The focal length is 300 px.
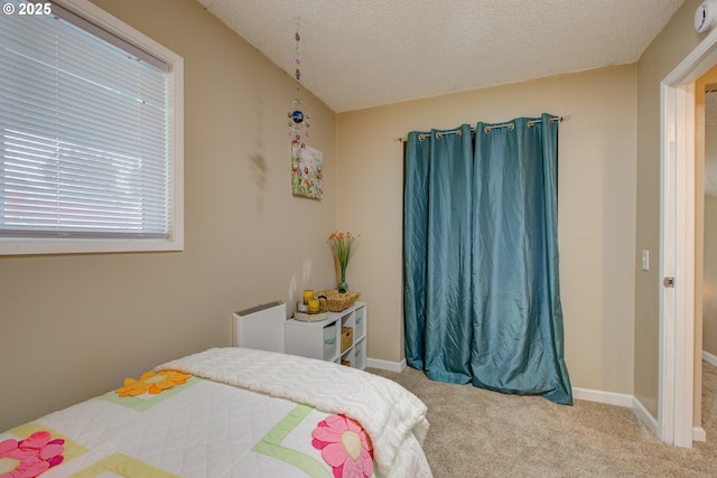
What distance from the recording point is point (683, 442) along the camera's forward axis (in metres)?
1.67

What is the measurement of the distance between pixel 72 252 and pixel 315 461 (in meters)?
1.12

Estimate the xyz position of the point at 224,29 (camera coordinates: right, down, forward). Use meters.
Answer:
(-0.77, -1.20, 1.73)

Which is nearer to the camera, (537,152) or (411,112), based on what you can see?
(537,152)

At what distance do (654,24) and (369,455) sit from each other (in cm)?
263

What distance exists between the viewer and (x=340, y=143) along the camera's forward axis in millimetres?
2975

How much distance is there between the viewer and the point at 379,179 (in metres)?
2.83

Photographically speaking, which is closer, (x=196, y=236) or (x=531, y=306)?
(x=196, y=236)

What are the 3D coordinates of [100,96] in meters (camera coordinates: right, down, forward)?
(-1.03, -0.57, 1.20)

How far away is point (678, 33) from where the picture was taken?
161 cm

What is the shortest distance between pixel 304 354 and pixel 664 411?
7.06 ft

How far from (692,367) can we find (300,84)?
3.12 m

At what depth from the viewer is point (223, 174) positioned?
172 centimetres

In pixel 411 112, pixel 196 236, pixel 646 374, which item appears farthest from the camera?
pixel 411 112

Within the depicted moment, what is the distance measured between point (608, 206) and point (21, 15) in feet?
10.4

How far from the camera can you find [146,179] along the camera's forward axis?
1.36 metres

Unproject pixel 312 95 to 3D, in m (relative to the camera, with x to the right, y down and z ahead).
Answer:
(-0.40, -1.23, 2.59)

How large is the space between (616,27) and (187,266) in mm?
2735

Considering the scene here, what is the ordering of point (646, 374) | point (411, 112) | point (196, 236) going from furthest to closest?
1. point (411, 112)
2. point (646, 374)
3. point (196, 236)

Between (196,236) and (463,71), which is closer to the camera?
(196,236)

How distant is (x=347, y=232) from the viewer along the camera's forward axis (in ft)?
9.64

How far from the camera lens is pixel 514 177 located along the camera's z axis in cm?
230

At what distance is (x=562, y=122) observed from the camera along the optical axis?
7.43 ft
